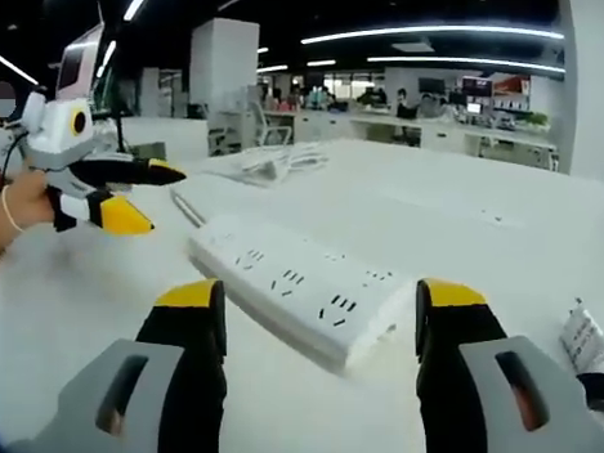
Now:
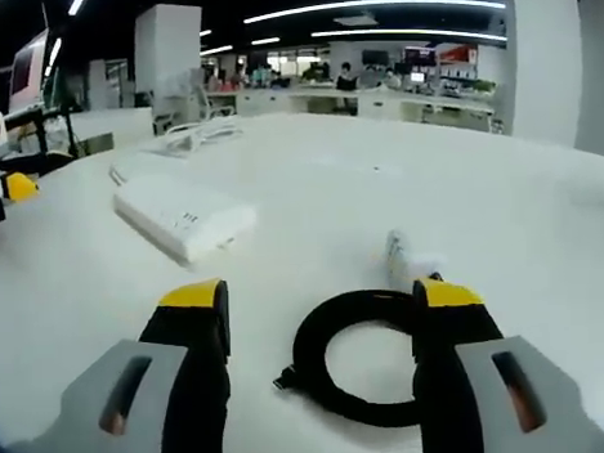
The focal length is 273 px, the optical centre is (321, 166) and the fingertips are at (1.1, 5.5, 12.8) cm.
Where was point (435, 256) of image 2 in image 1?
out of view
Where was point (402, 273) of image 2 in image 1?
[595, 355]
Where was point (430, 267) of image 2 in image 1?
out of view
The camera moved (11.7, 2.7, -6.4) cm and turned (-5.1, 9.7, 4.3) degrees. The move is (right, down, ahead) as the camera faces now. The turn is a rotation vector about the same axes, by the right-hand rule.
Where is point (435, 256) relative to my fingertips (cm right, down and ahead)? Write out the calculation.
Match in image 1: out of view, so can't triangulate
Estimated depth ≈ 17.4 cm
Right of the camera ≈ 8.2 cm
Down from the camera ≈ 6.5 cm
From the fingertips = (right, down, depth) - fingertips = (8.2, 6.5, 17.4) - (1.1, 5.5, 12.8) = (7.1, 1.0, 4.6) cm
If I closed now, would that point be between the fingertips? no
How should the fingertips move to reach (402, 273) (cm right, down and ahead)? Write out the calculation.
Match in image 1: (595, 355)
Lens distortion: too large to triangulate
Estimated depth ≈ 17.6 cm
Right of the camera ≈ 5.7 cm
Down from the camera ≈ 7.6 cm
From the fingertips = (right, down, depth) - fingertips = (5.7, 7.6, 17.6) - (1.1, 5.5, 12.8) = (4.6, 2.1, 4.8) cm
If I closed now, would that point be between the fingertips? no
